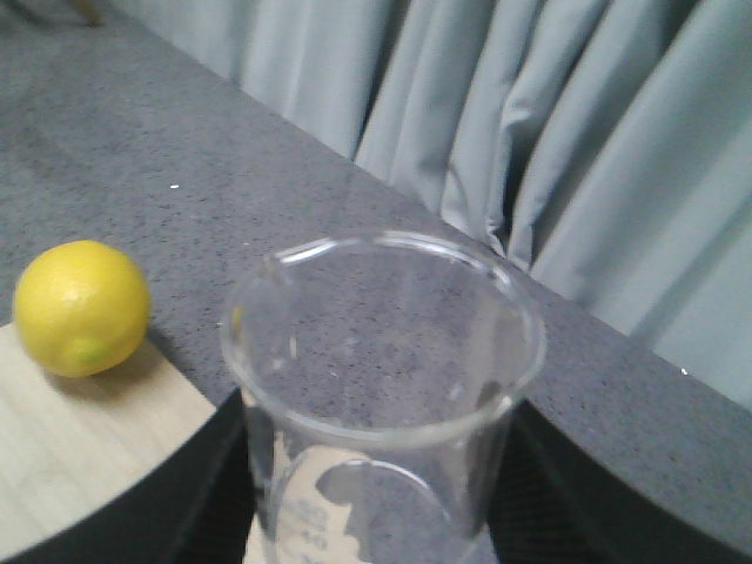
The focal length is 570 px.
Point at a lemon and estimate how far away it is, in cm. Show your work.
Position in the image: (81, 306)
Endpoints: (61, 244), (103, 370)
Span in the image = √((103 − 61)² + (370 − 244)²) = 133 px
Real span ≈ 7.1 cm
Depth = focal length × real span / span in the image = 570 × 7.1 / 133 = 30.4 cm
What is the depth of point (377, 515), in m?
0.085
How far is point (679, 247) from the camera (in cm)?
48.2
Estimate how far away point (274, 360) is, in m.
0.103
